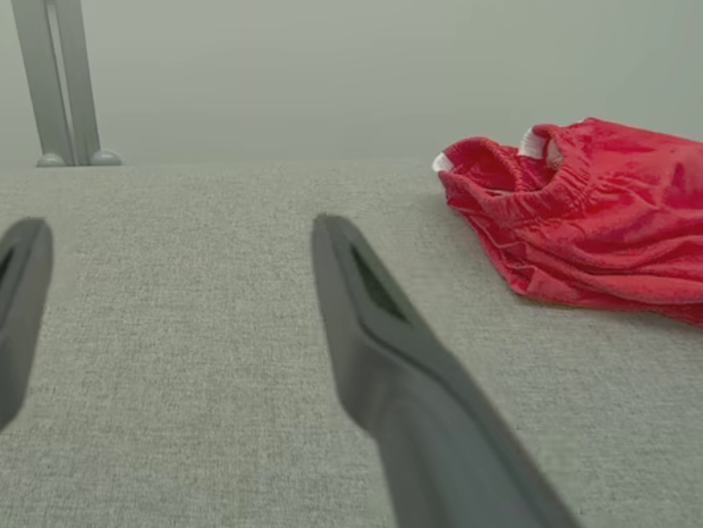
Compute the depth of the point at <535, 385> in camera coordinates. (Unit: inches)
12.1 in
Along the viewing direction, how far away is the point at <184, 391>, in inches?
10.9 in
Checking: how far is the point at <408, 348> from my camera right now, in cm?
8.8 cm
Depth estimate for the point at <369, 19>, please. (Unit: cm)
73.1 cm
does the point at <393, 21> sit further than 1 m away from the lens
no
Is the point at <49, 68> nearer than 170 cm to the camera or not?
yes
